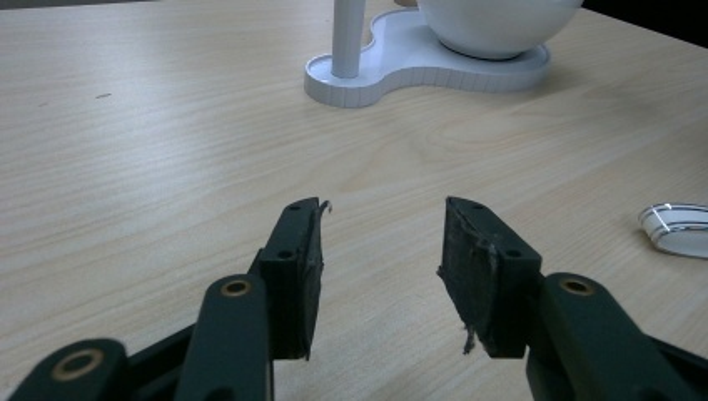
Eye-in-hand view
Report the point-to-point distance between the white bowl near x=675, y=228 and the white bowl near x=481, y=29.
Between the white bowl near x=675, y=228 and the white bowl near x=481, y=29, the distance is 7.2 inches.
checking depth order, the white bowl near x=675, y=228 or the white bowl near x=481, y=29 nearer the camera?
Measured from the camera, the closer of the white bowl near x=675, y=228 and the white bowl near x=481, y=29 is the white bowl near x=675, y=228.
